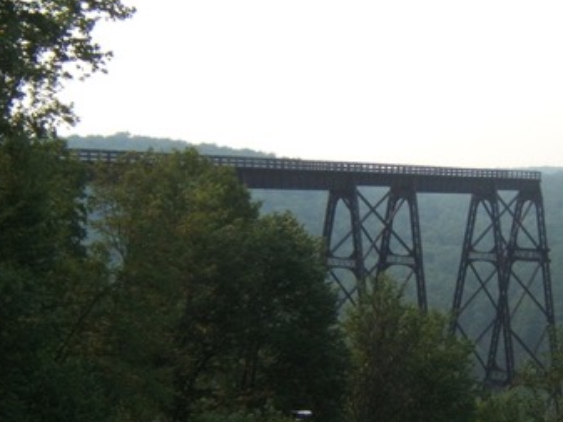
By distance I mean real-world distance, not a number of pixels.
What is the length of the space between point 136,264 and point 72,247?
1.88 m

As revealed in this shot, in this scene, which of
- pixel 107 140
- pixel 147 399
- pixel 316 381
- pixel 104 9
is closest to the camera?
pixel 104 9

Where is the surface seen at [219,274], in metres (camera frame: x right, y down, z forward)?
(-1.46, 1.52, 27.55)

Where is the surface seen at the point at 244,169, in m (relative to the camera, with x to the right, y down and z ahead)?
(-1.15, -1.31, 36.93)

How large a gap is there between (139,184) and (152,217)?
141cm

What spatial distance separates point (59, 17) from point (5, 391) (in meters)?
5.61

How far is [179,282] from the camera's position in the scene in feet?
86.0

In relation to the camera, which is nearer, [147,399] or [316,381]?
[147,399]

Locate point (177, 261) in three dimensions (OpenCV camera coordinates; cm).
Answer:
(-227, 111, 2564)

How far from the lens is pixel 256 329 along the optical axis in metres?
27.3

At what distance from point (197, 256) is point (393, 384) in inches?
225

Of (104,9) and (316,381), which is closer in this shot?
(104,9)

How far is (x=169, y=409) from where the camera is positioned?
939 inches

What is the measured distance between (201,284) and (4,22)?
585 inches

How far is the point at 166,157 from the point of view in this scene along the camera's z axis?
27.7m

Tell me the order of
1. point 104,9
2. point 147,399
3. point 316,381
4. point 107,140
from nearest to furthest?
point 104,9
point 147,399
point 316,381
point 107,140

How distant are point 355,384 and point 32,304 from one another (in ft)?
46.7

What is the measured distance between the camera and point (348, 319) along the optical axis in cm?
2897

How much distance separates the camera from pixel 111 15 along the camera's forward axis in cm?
1431

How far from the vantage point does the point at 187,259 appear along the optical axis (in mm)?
27072

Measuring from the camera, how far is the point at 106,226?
80.8ft

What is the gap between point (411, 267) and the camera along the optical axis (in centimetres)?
3487
